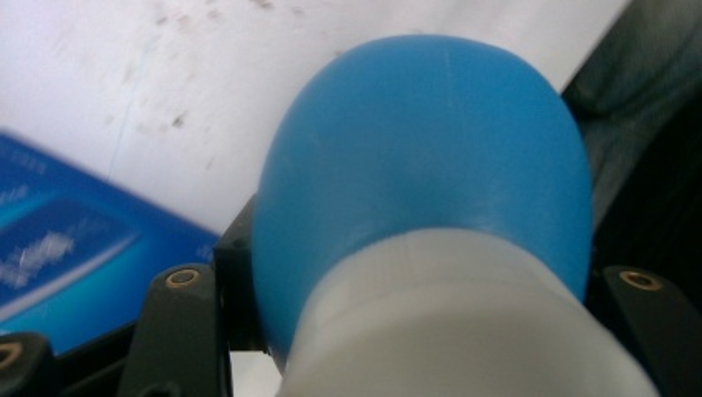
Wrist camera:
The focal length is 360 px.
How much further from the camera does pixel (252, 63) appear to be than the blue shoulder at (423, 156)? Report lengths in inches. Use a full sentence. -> Measured from the camera, pixel (252, 63) sits behind the blue shoulder at (423, 156) by 7.9 inches.
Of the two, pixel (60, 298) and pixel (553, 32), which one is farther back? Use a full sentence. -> Out of pixel (60, 298) and pixel (553, 32), the one further from the camera is pixel (553, 32).
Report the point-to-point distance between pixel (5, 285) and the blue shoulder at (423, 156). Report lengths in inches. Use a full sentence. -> The Euclidean distance from pixel (5, 285) to the blue shoulder at (423, 156) measures 9.7 inches.
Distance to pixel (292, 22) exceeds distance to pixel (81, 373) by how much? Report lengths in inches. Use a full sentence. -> The extra depth of pixel (292, 22) over pixel (81, 373) is 7.4 inches.
